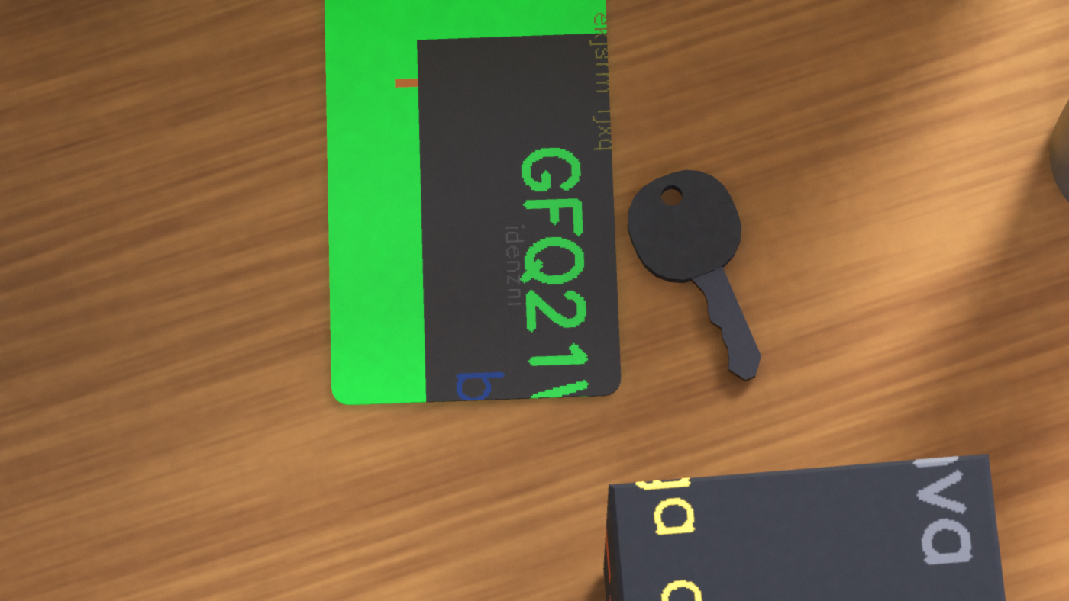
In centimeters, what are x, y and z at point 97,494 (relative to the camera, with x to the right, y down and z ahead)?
(-8.1, 3.6, 55.0)

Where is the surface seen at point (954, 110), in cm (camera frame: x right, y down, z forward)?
(8.0, -3.6, 56.5)

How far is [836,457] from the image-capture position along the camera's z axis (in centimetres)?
55.0

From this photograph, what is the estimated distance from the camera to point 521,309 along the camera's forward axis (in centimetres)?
55.7

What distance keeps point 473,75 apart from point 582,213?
0.035 meters

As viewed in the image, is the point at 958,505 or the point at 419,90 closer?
the point at 958,505

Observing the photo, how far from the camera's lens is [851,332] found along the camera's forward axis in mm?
555

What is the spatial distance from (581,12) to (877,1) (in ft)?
0.187

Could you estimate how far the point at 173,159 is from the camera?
0.565m

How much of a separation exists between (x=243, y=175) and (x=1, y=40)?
2.14 inches

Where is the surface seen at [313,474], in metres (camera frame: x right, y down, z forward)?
(-0.041, 0.032, 0.550)

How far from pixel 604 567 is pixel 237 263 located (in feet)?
0.300

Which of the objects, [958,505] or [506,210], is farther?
[506,210]

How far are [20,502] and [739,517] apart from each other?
6.19 inches

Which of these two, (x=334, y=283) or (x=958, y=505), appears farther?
(x=334, y=283)

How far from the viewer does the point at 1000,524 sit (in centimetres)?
54.7

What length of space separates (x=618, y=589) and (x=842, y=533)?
35mm

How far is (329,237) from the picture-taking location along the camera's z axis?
1.838ft

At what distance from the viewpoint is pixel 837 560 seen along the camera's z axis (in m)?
0.455

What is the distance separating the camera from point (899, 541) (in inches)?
17.94

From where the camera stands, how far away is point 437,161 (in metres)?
0.564
